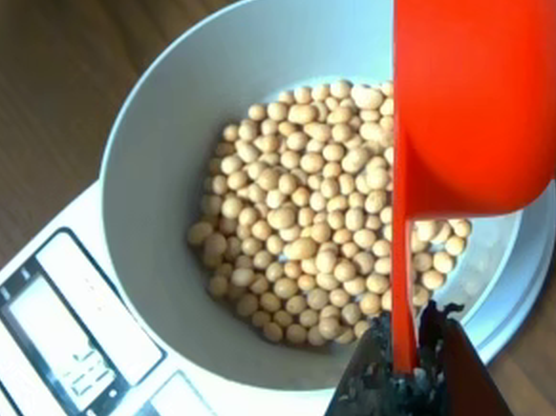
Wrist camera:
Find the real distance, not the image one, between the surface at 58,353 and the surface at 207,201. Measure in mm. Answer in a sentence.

The direct distance between the surface at 58,353 and the surface at 207,201 works out to 86 millimeters.

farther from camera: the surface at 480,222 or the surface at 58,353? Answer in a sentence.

Between the surface at 480,222 and the surface at 58,353, the one lying at greater depth is the surface at 58,353.

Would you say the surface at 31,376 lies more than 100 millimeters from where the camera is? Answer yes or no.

yes

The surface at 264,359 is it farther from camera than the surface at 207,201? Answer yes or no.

no

